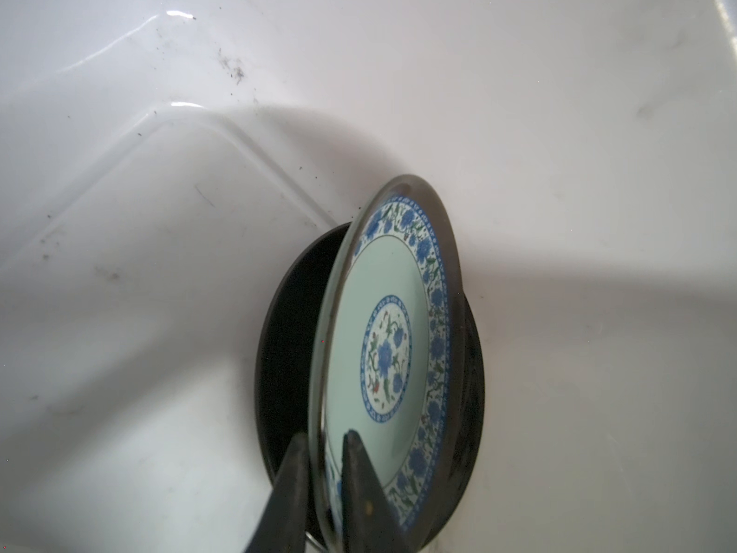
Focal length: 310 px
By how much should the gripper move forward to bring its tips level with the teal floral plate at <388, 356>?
0.046 m
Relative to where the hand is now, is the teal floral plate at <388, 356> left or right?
right
